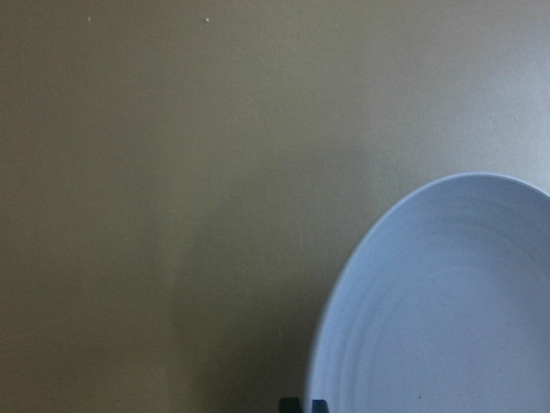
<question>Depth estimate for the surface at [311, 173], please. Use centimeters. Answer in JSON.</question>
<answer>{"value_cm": 24.7}</answer>
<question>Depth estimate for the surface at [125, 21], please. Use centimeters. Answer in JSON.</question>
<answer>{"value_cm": 22.2}</answer>
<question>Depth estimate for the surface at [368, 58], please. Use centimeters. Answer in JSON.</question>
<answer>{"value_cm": 28.4}</answer>
